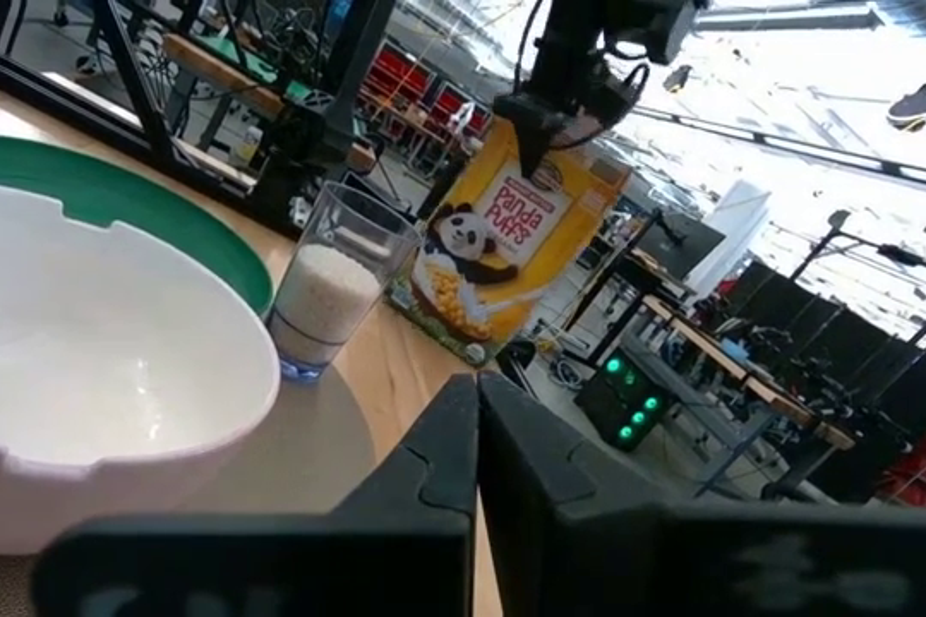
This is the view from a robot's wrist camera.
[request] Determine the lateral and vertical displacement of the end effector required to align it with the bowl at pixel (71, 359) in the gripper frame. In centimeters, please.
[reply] Left 19.1 cm, down 7.1 cm
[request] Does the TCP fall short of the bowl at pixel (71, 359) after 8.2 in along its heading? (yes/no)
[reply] No
